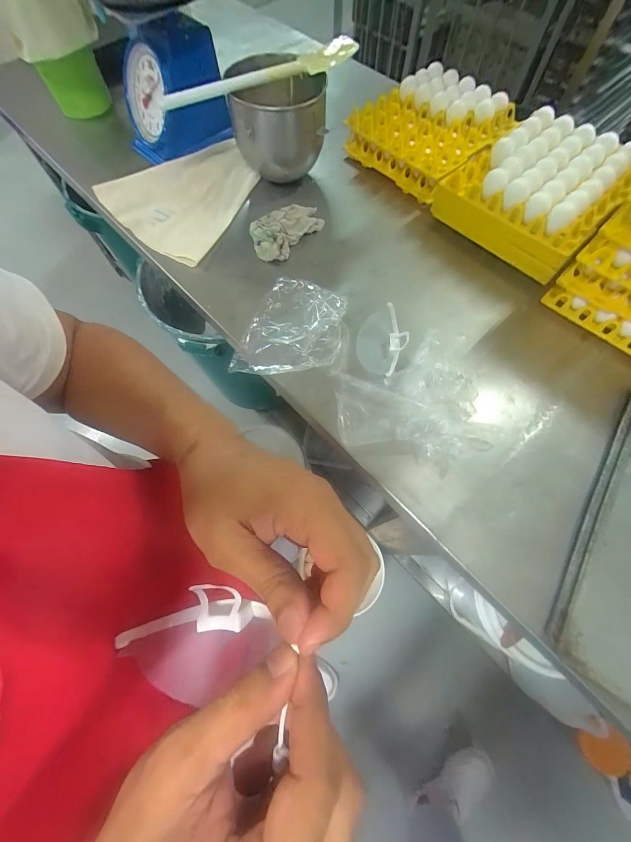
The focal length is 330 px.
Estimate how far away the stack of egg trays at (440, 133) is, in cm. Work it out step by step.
Endpoints: (344, 150), (514, 107)
Physical size ~ 40.6 cm
Apparent size = sqrt((514 - 344)**2 + (150 - 107)**2) = 175 px
Depth = focal length * physical size / apparent size = 330 * 40.6 / 175 = 76.6 cm
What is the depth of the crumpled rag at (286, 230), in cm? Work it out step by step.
Endpoints: (256, 253), (323, 219)
Physical size ~ 16.1 cm
Apparent size = sqrt((323 - 256)**2 + (253 - 219)**2) = 75 px
Depth = focal length * physical size / apparent size = 330 * 16.1 / 75 = 70.8 cm
